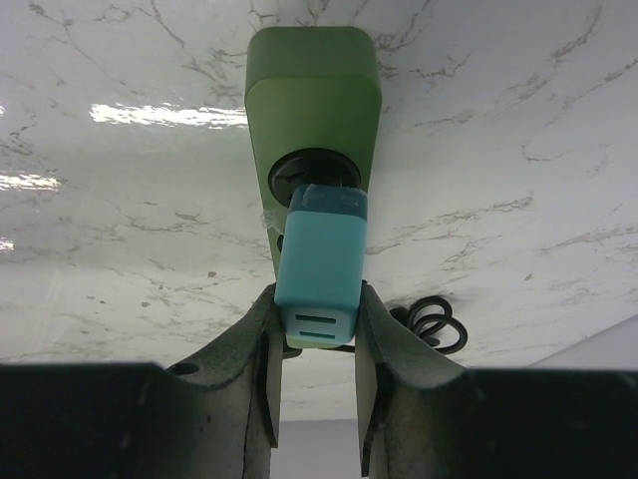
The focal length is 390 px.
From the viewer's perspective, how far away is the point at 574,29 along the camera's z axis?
0.139m

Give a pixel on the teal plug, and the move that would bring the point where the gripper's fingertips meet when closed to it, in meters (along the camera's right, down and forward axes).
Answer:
(319, 263), offset (0.000, -0.012, -0.031)

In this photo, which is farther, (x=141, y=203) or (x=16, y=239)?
(x=16, y=239)

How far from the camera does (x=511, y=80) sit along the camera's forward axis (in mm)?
156

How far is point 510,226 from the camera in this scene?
248 mm

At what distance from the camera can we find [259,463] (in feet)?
0.271

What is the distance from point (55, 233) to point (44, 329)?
0.194 m

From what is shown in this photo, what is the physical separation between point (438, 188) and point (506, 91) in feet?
0.207

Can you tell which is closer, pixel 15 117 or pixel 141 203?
pixel 15 117

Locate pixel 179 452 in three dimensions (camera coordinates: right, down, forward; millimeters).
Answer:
(-17, 25, 46)

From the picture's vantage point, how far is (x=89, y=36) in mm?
133

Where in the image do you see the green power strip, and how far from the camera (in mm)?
[311, 100], 125 mm

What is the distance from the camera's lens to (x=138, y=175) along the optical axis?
19.4cm

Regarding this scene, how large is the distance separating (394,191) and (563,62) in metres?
0.094

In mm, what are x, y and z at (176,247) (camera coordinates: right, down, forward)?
(-96, 5, 254)

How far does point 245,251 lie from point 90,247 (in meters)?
0.099

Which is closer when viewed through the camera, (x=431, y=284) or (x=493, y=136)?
(x=493, y=136)

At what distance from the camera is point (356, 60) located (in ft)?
0.407

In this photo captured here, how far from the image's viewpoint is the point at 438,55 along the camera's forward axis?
0.476 ft
